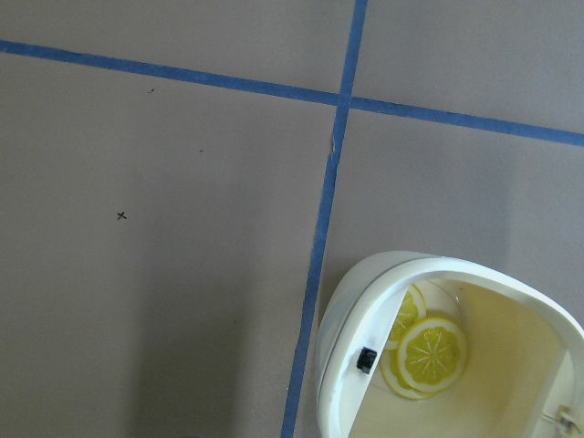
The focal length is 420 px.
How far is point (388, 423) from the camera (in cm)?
34.0
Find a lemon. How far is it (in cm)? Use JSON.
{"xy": [432, 347], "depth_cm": 34.2}
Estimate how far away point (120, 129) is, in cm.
35.2
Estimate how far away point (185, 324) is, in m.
0.35
